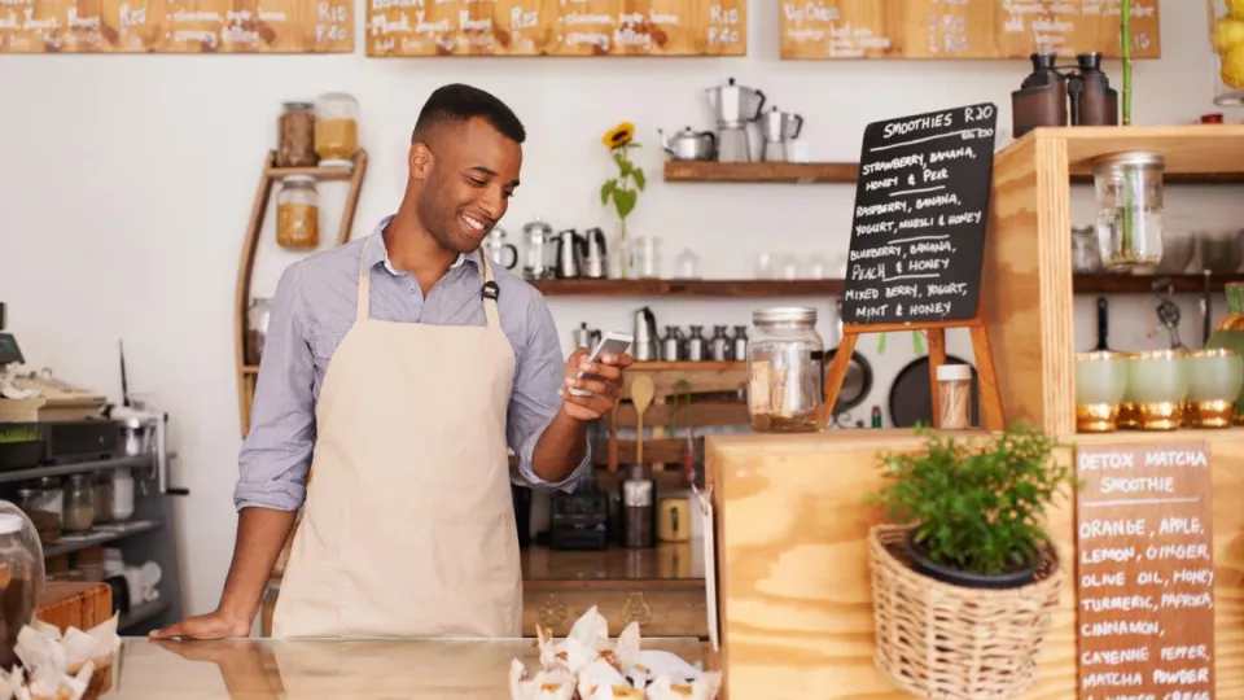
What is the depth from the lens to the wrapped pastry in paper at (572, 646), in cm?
131.1
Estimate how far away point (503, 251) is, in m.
4.004
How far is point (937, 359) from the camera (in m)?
1.508
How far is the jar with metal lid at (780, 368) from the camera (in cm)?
147.0
